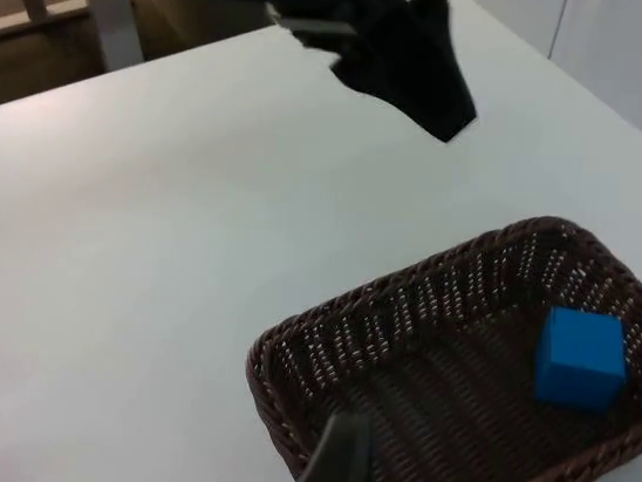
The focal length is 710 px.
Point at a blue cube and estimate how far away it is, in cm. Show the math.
Position in the image: (580, 358)
Edge pixels: (574, 407), (590, 313)
Apparent size = sqrt((590 - 574)**2 + (407 - 313)**2) = 95 px
Real size ~ 7.0 cm
Distance from the camera = focal length * real size / apparent size = 710 * 7.0 / 95 = 52.3 cm
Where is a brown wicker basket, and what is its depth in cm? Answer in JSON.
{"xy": [335, 314], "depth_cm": 51.0}
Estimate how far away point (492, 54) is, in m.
0.838
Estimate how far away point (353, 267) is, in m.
0.623
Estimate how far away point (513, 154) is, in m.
0.729
